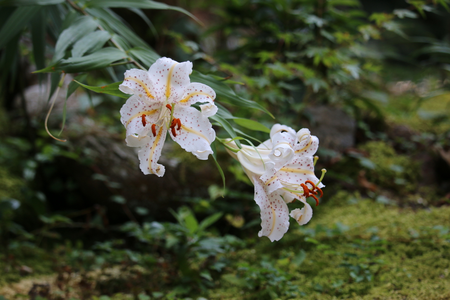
What's the actual width across the lily leaf located at (225, 92)?
[A] 0.3 inches
[B] 1.2 inches
[C] 0.6 inches
B
How far does the white flower cluster located at (281, 176) extend at its longest?
[A] 8.0 inches
[B] 3.8 inches
A
How far does the lily leaf located at (225, 92) extend at its longest?
[A] 26.6 inches
[B] 7.2 inches
[C] 13.8 inches
[D] 51.2 inches
B
how wide would u say the lily petal located at (270, 212) is
[A] 1.9 inches
[B] 1.1 inches
[C] 3.3 inches
A
For my lab report, what is the width of the white lily flower located at (166, 112)?
[A] 27.1 inches
[B] 14.3 inches
[C] 7.6 inches
C
So how far away from us is the white flower cluster located at (281, 176) in this picture?
[A] 28.2 inches
[B] 50.6 inches
A
What is the maximum extent of the bamboo-like leaf located at (87, 62)?
[A] 6.5 inches
[B] 19.1 inches
[C] 11.1 inches
[D] 32.8 inches
A
Guess how far the bamboo-like leaf located at (87, 62) is from the lens.
[A] 26.7 inches
[B] 15.3 inches
A
